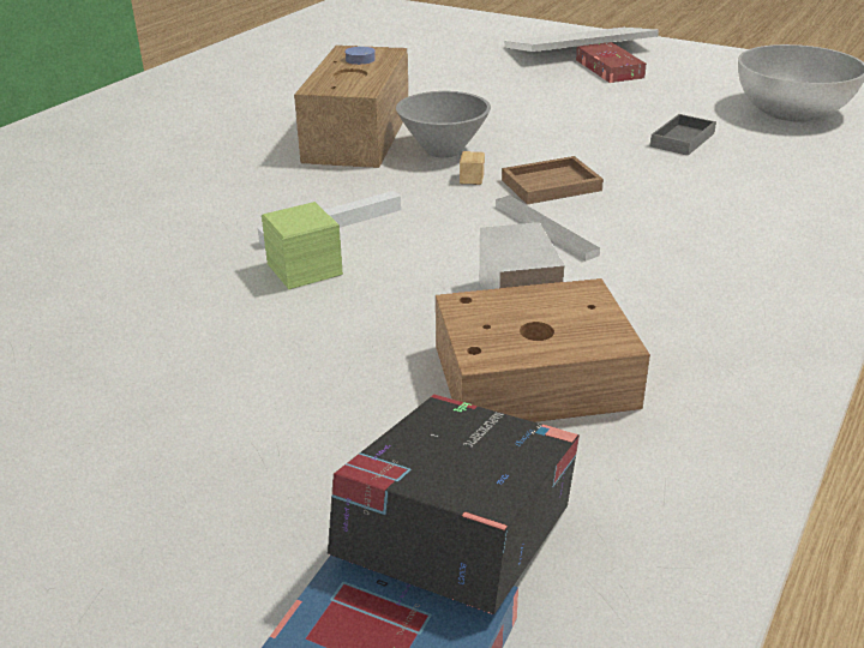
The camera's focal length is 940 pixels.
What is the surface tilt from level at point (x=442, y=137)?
58°.

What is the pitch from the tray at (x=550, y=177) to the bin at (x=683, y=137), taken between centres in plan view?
18 cm.

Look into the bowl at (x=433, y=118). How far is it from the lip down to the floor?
4 cm.

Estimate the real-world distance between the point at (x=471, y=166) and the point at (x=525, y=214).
9 cm.

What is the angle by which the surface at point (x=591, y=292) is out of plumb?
90°.

